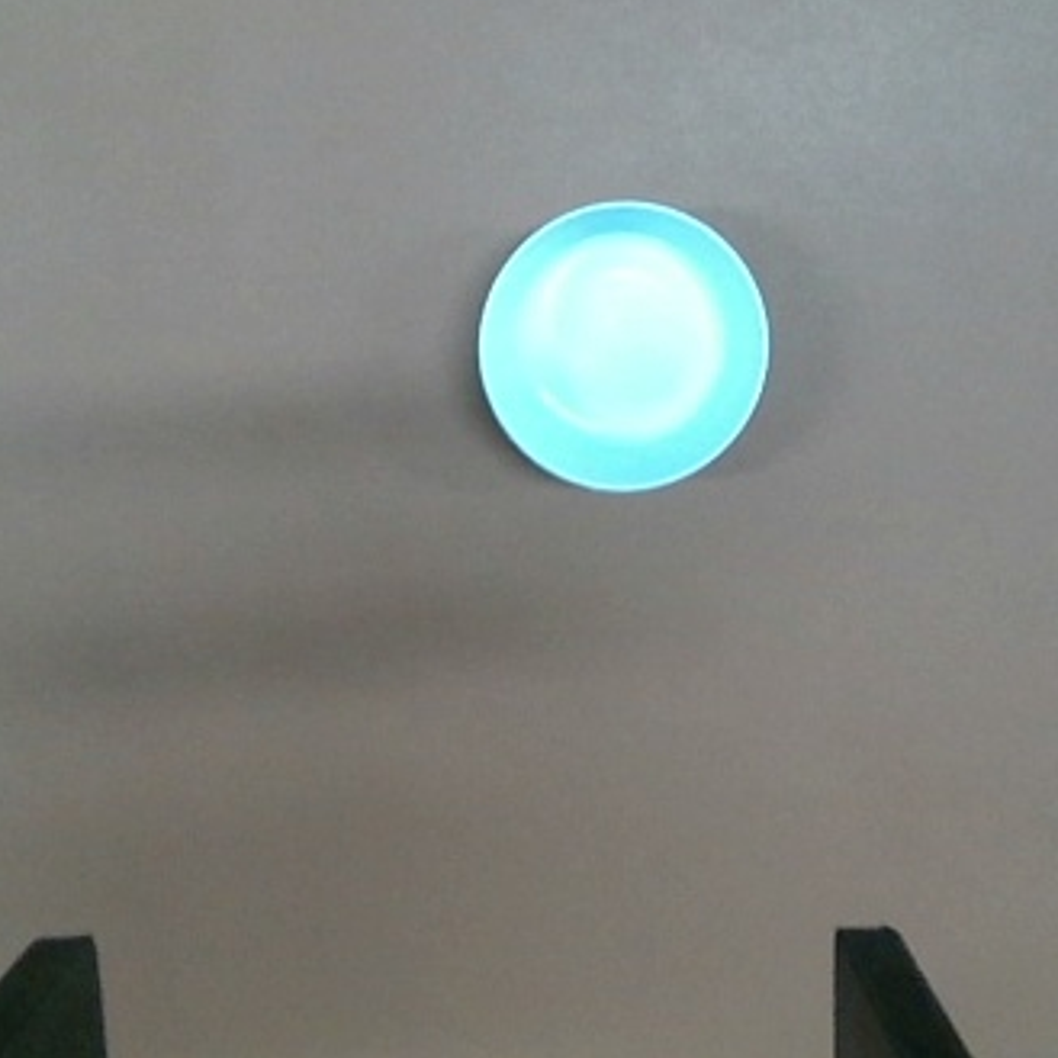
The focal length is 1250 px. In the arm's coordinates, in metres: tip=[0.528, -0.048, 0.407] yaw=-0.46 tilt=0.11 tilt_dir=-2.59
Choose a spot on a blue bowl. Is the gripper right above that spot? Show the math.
Blue bowl: at (625, 352)
Where the gripper would land: (569, 447)
Gap right in the image ≈ 0.025 m
Gap up in the image ≈ 0.041 m
Image right, in the arm's axes = (cos(yaw), sin(yaw)) = (cos(-0.46), sin(-0.46)) = (0.896, -0.444)
Image up, in the arm's axes = (-sin(yaw), cos(yaw)) = (0.444, 0.896)
Move = gap right × image right + gap up × image up = 0.025 × (0.896, -0.444) + 0.041 × (0.444, 0.896) = (0.041, 0.026) m
Goal = tip + move = (0.528, -0.048) + (0.041, 0.026) = (0.569, -0.022) m
Length of the move = √(0.041² + 0.026²) = 0.049 m
Lined up (within 0.02 m)? 0.049 ≥ 0.02, so no
